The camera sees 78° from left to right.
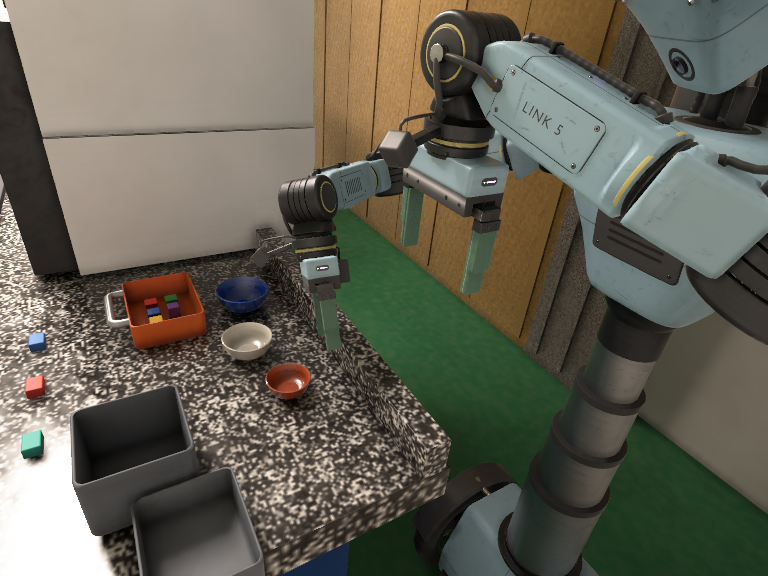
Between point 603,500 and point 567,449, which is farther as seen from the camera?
point 603,500

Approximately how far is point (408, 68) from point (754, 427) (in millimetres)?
2410

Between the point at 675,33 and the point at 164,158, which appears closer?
the point at 675,33

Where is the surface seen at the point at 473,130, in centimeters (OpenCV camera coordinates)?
(8.2, -14.4, 43.4)

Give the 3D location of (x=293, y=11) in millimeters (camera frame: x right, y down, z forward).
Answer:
(-182, -556, 954)

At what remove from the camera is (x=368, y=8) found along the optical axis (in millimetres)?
3049

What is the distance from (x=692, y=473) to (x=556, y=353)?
0.684 m

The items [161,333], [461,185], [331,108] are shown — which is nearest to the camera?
[461,185]

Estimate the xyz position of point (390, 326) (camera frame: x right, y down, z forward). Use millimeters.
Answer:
(34, 203, 2509)

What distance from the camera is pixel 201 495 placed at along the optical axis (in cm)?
56.7

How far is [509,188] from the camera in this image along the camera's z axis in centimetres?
229.3

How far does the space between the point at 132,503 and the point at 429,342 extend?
1967mm

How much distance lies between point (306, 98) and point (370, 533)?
4.271ft

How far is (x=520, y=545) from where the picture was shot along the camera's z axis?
3.512 ft

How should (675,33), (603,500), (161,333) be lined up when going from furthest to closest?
(603,500) → (161,333) → (675,33)

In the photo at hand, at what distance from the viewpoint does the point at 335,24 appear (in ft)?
11.370

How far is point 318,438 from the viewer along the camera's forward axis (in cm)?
68.7

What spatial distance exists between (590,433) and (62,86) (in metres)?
1.124

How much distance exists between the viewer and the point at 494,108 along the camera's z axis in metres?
0.398

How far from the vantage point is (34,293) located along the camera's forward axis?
93.5 cm

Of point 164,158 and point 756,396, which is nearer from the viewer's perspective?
point 164,158

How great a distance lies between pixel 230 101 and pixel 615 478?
181.2 cm

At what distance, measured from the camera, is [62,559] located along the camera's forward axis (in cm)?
51.6
